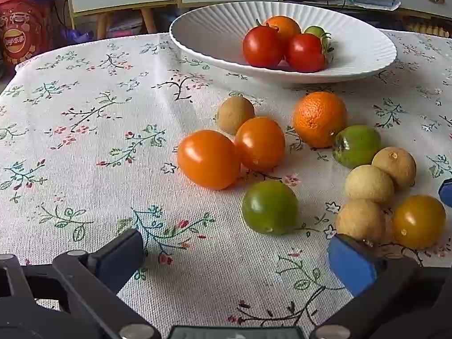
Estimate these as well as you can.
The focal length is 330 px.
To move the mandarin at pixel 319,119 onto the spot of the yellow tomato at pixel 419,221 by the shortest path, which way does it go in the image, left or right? right
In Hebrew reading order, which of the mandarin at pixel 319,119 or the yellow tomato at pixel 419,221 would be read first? the yellow tomato
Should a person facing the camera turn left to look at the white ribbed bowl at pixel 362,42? yes
